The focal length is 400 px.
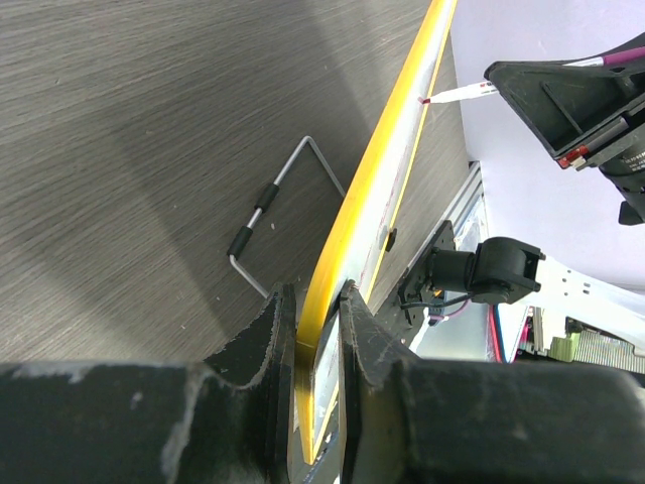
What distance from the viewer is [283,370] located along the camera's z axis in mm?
75

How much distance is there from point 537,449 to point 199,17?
1.038 feet

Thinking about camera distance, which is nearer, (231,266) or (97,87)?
(97,87)

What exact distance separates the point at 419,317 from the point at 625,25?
508 millimetres

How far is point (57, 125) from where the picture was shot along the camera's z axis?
21.0cm

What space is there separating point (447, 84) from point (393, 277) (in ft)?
1.18

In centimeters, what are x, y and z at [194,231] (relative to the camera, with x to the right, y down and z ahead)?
(-9.2, -0.9, 28.2)

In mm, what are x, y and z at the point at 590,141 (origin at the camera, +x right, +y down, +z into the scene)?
(197, -76, 290)

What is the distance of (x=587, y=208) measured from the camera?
72.0 cm

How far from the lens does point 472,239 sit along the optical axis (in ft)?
2.53

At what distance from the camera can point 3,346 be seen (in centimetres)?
19.7

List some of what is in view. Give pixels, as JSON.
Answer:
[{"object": "wire stand", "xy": [269, 197]}]

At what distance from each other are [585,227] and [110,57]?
2.658 ft

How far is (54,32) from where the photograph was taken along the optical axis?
0.678 feet

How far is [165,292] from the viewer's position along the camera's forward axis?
26.7 centimetres

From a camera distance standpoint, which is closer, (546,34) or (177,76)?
(177,76)

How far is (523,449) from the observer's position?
30mm

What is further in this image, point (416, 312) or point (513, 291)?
point (416, 312)
